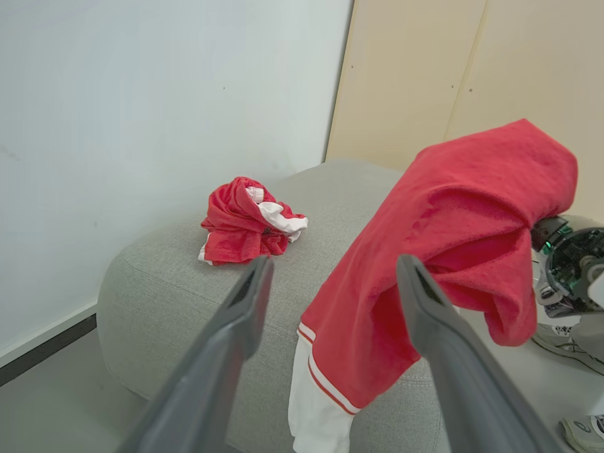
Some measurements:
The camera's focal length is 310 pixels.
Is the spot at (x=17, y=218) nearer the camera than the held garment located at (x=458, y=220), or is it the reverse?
the held garment located at (x=458, y=220)
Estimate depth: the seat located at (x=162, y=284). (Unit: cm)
44.6 cm
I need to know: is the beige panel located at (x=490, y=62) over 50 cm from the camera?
yes
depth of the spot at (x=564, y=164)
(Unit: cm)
16.5 cm
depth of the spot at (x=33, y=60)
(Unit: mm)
505 mm
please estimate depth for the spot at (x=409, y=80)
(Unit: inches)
57.1 in
